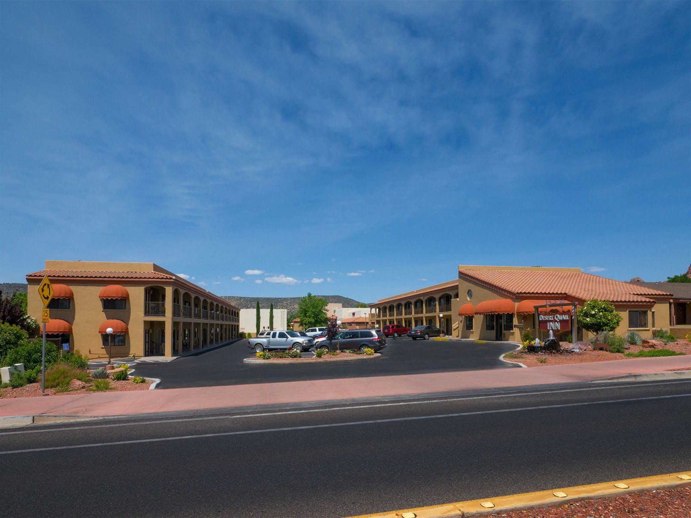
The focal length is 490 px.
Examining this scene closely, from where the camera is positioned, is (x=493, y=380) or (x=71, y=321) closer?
(x=493, y=380)

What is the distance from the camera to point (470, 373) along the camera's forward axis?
17.4 meters

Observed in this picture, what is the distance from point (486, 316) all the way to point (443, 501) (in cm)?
4160

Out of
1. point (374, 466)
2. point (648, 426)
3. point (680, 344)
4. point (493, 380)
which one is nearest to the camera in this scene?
point (374, 466)

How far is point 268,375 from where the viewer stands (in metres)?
19.0

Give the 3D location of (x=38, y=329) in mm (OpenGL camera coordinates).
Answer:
(-20589, -4730, -32844)

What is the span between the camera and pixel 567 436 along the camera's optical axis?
7.62 meters

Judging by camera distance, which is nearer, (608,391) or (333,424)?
(333,424)

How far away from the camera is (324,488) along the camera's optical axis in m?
5.59

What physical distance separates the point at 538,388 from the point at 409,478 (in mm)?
8978

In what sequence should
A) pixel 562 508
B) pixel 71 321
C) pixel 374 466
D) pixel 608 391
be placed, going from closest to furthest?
pixel 562 508 → pixel 374 466 → pixel 608 391 → pixel 71 321

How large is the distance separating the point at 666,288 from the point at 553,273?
1037cm

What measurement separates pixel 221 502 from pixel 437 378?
1158 centimetres

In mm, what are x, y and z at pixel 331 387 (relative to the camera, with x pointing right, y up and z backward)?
(-425, -3845, -14680)

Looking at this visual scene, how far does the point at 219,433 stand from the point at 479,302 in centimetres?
3969

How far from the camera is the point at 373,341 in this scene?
30.7 m

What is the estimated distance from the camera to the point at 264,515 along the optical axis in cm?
488

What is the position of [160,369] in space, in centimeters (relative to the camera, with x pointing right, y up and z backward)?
(-909, -542, -2406)

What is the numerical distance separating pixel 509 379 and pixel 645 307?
29462mm

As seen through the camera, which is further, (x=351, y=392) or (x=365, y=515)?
(x=351, y=392)

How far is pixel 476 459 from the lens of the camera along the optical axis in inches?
257

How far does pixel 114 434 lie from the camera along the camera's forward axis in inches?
359

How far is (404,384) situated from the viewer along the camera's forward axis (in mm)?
14938
